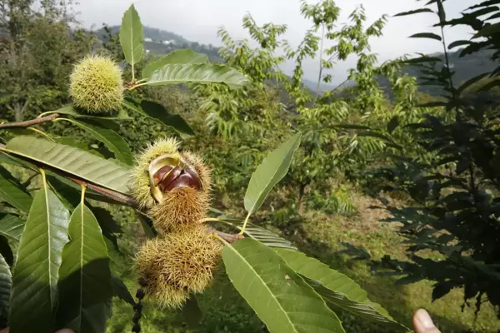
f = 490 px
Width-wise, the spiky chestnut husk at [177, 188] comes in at 7cm.
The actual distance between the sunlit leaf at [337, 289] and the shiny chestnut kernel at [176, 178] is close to 18cm.
